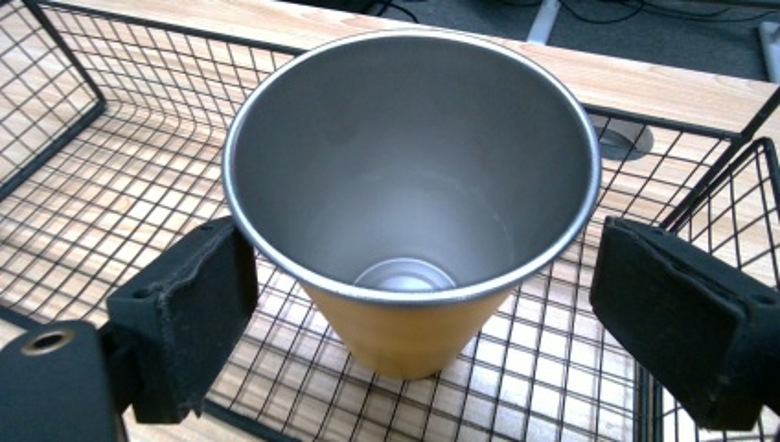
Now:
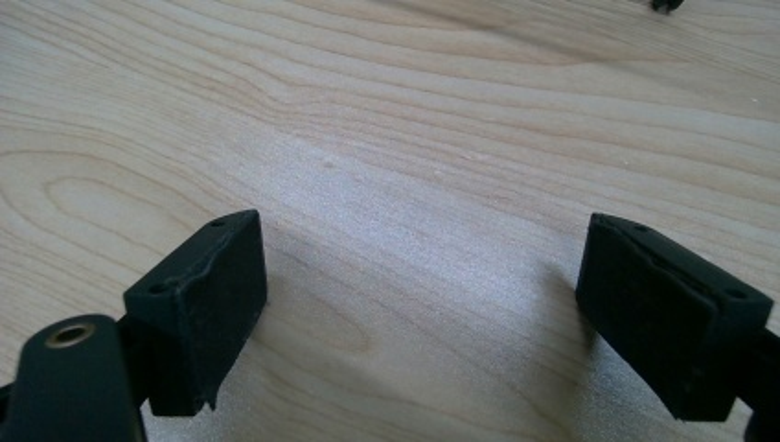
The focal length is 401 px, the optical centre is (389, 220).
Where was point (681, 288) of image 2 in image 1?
on the gripper
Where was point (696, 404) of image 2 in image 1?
on the gripper
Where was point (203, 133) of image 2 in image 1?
out of view
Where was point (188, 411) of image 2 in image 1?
on the gripper
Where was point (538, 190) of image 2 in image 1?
out of view
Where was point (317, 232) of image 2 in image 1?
out of view
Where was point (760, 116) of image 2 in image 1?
out of view
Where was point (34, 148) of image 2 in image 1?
out of view
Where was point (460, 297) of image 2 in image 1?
out of view
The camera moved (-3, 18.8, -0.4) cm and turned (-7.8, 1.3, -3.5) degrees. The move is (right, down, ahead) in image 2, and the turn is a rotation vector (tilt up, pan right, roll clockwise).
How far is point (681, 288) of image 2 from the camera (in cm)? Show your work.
Match in image 1: it moves with the camera, so can't triangulate
Depth by eye ≈ 6.4 cm
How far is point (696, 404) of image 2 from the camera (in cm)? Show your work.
Match in image 1: it moves with the camera, so can't triangulate
Depth by eye ≈ 6.1 cm
